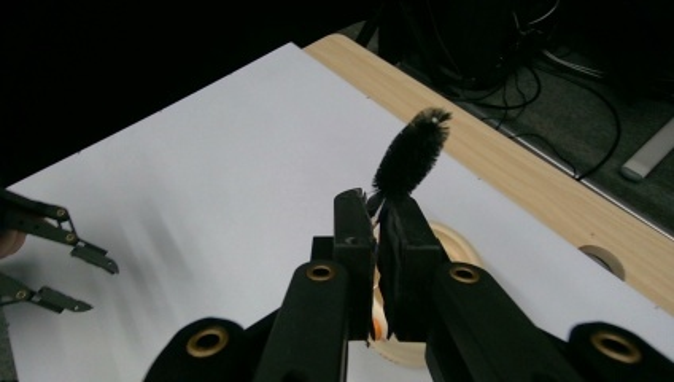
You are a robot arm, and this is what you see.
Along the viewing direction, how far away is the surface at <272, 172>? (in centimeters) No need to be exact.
About 44 cm.
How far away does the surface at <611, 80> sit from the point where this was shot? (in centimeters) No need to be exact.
The camera is 144 cm from the surface at <611, 80>.
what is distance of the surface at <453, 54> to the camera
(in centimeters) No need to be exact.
Approximately 136 cm.
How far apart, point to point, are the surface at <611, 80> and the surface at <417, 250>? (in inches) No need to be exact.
I get 72 in.
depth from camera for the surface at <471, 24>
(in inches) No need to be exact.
I'd say 49 in.
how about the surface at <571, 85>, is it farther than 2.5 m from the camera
No.
